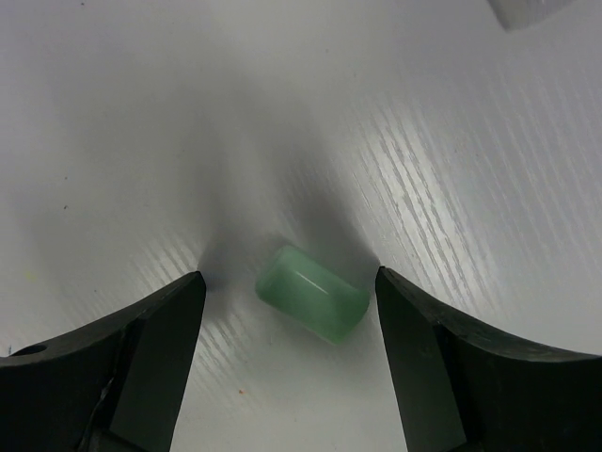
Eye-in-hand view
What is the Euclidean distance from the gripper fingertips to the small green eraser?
12 mm.
